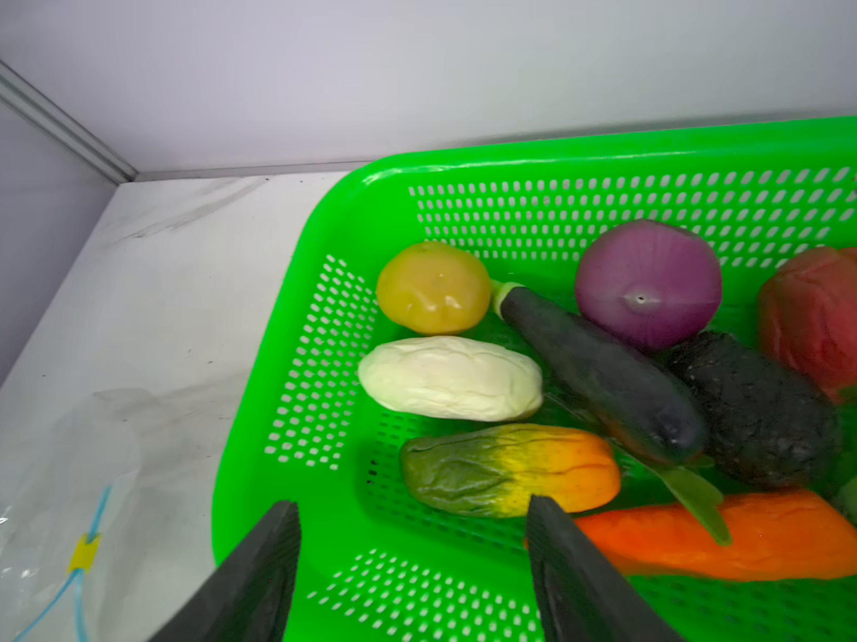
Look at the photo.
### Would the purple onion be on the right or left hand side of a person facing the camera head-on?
left

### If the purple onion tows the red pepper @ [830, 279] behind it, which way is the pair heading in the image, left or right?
left

